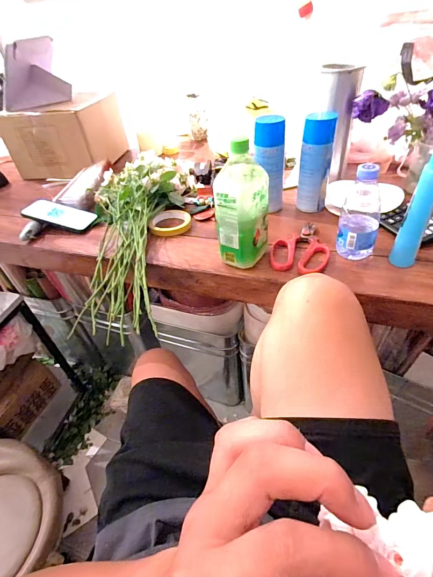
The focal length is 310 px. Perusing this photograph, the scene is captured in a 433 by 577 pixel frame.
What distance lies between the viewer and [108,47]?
170.2cm

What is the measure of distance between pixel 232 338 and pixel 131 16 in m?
1.828

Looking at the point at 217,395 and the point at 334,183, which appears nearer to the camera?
the point at 334,183

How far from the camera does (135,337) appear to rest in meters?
1.091

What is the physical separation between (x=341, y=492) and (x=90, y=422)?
125.3 centimetres

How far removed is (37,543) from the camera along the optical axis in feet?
2.531

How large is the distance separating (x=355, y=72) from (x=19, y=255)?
2.790ft

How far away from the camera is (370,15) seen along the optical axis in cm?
98.8

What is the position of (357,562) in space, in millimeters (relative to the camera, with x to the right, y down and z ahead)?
(54, 106, 122)

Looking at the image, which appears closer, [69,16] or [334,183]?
[334,183]

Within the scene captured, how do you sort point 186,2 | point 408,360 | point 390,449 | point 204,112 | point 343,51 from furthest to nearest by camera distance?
point 186,2
point 204,112
point 343,51
point 408,360
point 390,449

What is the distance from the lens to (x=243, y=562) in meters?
0.124

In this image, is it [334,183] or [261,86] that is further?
[261,86]

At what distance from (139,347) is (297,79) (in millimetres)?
1034

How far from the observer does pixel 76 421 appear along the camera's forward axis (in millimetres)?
1180

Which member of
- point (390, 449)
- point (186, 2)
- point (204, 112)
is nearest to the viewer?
point (390, 449)

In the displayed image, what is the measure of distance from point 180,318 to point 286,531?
0.770 m

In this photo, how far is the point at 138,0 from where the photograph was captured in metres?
1.622

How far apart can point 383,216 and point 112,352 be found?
110.4 centimetres

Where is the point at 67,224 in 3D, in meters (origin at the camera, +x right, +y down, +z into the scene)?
(-0.351, -0.150, 0.741)

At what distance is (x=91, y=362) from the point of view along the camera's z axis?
140.4cm

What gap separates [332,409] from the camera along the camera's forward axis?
0.397m

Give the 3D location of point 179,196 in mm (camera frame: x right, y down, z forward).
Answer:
(-92, -229, 788)
